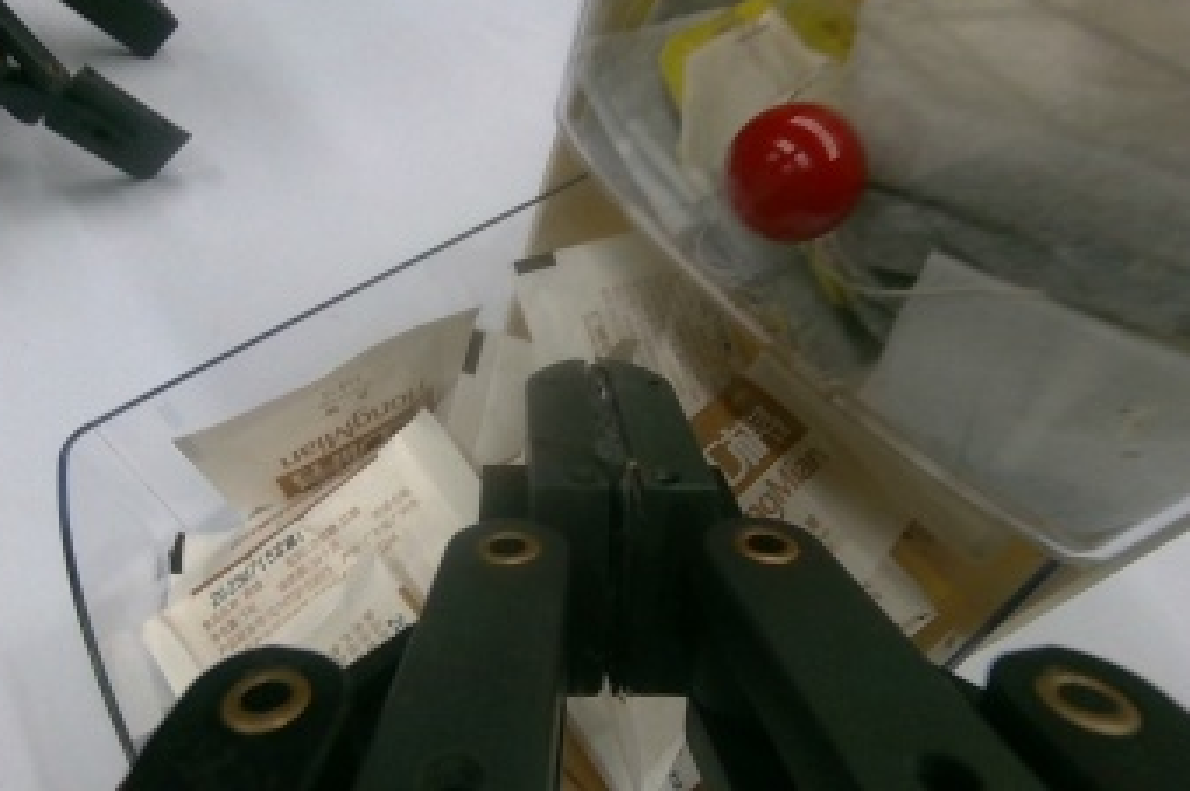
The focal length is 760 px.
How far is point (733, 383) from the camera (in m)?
0.174
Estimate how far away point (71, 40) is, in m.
0.321
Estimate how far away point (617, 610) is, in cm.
8.3
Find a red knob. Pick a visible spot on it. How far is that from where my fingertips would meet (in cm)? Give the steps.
Where the fingertips would meet: pixel (580, 415), depth ~ 11.2 cm
Red knob: pixel (799, 169), depth ~ 9.1 cm
Forward = object depth - fingertip depth = 9.1 - 11.2 = -2.1 cm
Right of the fingertips ~ 2.5 cm
Down from the fingertips ~ -3.1 cm
Total distance = sqrt(forward**2 + right**2 + down**2) = sqrt((-2.1)**2 + 2.5**2 + (-3.1)**2) = 4.5 cm
